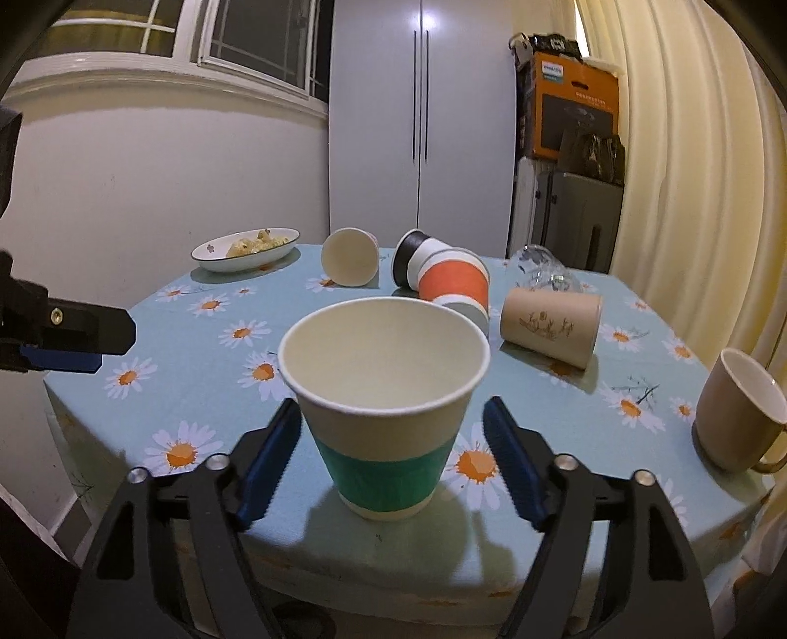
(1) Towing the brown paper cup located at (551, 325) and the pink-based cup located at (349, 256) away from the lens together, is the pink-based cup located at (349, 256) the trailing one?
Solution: no
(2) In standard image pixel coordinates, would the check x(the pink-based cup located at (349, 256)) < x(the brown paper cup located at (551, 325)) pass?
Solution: yes
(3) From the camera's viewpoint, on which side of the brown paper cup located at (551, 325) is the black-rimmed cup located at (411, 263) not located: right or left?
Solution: right
